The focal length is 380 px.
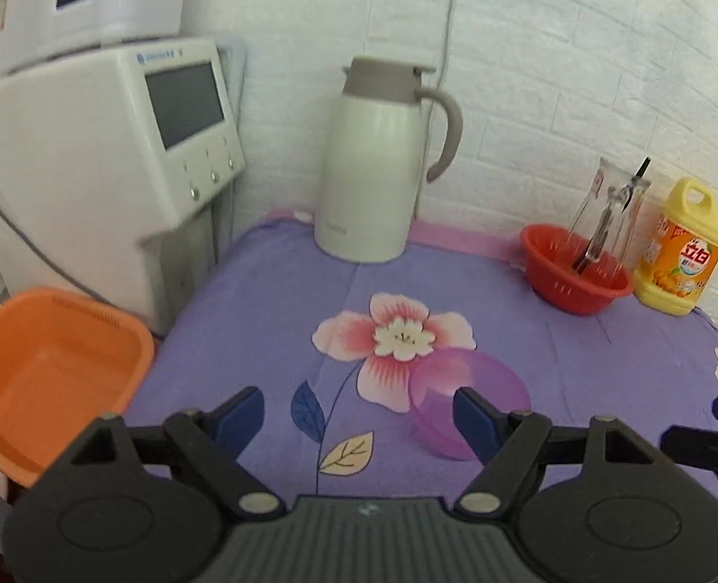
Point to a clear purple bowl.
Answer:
(439, 395)

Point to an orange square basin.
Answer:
(40, 370)

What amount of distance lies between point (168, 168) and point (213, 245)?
0.301m

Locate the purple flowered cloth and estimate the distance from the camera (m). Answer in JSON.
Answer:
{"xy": [613, 359], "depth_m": 0.395}

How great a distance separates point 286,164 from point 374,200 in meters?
0.204

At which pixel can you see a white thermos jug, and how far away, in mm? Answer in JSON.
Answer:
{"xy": [372, 167], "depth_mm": 425}

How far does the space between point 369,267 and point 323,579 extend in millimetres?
449

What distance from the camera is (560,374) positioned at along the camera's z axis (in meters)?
0.364

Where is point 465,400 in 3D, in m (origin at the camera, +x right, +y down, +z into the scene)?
(0.039, 0.039, 0.129)

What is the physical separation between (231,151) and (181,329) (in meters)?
0.287

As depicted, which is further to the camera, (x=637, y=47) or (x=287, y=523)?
(x=637, y=47)

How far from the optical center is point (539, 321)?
1.439ft

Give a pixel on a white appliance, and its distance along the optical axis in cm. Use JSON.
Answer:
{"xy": [102, 167], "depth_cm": 33.6}

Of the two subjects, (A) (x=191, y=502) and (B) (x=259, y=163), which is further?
(B) (x=259, y=163)

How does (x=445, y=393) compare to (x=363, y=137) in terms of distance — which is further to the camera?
(x=363, y=137)

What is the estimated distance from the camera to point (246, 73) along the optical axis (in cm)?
48.9

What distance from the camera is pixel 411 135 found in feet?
1.363

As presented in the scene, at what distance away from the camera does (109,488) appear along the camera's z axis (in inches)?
2.12

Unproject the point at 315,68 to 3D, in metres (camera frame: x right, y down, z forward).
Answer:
(-0.065, -0.325, 0.481)

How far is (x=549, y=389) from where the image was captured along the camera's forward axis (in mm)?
345

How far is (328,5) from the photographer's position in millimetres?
423

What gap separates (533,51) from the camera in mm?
425
